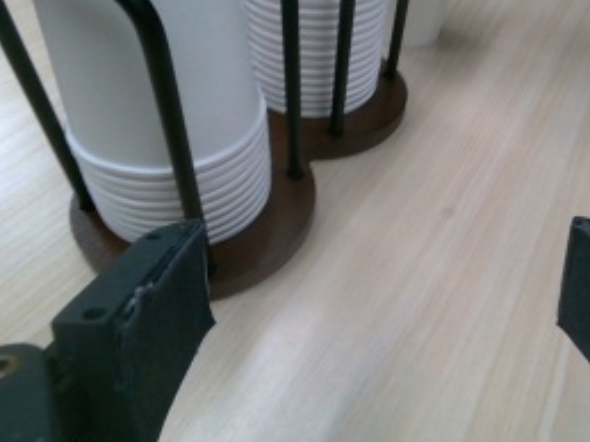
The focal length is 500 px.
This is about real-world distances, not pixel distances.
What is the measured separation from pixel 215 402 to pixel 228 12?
0.423 feet

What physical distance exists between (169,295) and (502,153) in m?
0.23

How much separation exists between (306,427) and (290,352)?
28mm

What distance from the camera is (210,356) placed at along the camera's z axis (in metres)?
0.18

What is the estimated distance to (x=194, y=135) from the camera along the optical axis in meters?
0.17

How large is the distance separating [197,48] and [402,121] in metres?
0.16

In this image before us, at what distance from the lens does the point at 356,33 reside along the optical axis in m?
0.23

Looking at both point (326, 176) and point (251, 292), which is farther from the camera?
point (326, 176)

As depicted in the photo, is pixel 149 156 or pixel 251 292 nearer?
pixel 149 156

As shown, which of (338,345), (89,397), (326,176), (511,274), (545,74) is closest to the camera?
(89,397)

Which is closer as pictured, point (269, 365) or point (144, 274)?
point (144, 274)

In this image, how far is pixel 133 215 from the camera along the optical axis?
0.618 feet

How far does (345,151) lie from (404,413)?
0.14 m

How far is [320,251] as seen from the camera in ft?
0.71

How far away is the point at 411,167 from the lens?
0.26 metres

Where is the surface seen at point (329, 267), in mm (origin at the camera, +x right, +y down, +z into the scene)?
(15, 20, 212)

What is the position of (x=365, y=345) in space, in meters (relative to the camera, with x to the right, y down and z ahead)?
(0.027, 0.047, 0.188)

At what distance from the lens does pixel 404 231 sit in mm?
225

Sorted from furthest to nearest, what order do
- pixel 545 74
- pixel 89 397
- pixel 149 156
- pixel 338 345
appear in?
1. pixel 545 74
2. pixel 338 345
3. pixel 149 156
4. pixel 89 397

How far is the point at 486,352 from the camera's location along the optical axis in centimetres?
18.5

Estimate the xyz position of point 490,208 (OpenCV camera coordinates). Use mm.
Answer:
(96, -6, 235)

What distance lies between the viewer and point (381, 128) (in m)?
0.26

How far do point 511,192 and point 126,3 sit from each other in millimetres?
200
